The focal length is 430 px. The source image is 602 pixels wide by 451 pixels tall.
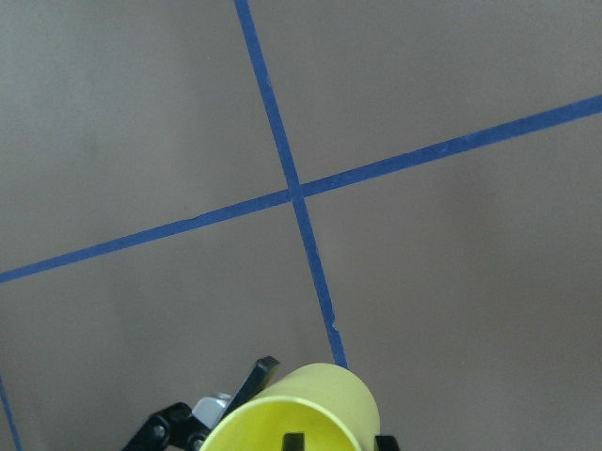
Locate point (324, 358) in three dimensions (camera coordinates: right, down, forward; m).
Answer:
(0.018, 0.105, 0.337)

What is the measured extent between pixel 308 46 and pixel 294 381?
0.761 ft

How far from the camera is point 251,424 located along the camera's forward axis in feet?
0.633

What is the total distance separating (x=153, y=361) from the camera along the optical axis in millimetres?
398

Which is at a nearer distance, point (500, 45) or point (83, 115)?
point (500, 45)

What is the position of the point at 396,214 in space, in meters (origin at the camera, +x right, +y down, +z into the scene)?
(0.066, -0.006, 0.303)

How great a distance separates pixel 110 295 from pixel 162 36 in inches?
9.31

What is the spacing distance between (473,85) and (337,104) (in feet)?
0.296

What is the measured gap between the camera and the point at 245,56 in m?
0.329

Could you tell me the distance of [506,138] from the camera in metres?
0.273

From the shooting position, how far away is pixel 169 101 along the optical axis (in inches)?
14.06

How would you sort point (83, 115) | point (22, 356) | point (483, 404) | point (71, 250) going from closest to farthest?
point (483, 404)
point (83, 115)
point (71, 250)
point (22, 356)

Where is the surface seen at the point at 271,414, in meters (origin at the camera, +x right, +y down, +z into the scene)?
(-0.014, 0.091, 0.206)

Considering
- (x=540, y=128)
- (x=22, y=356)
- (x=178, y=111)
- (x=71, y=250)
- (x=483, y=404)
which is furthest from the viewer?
(x=22, y=356)

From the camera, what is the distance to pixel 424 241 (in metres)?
0.298

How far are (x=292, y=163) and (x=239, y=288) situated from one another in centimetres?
11.2

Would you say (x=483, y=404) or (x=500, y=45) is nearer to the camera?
(x=500, y=45)

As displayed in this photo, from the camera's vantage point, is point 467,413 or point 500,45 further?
point 467,413

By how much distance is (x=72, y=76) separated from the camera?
0.390 m

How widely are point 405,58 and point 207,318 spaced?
0.257 meters

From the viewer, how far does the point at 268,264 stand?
1.128ft

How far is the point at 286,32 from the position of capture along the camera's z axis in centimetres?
31.6

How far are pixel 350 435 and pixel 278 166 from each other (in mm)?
214
